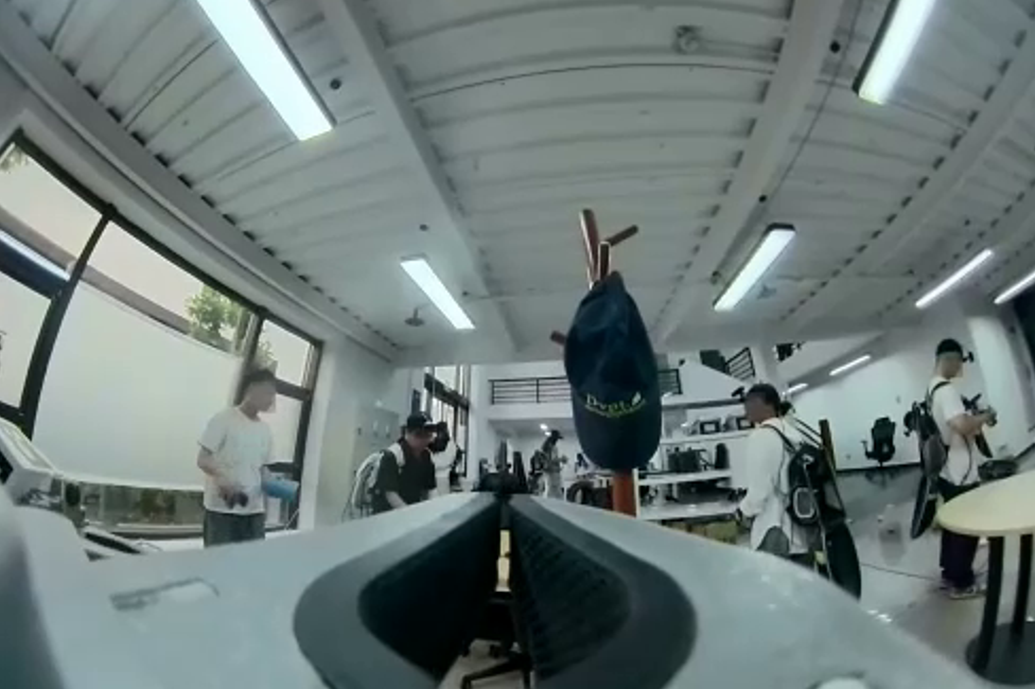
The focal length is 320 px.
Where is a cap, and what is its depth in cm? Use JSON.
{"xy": [611, 374], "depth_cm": 39.3}
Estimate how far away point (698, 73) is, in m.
1.143
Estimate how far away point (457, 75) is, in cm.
125.6
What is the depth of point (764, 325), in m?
3.562
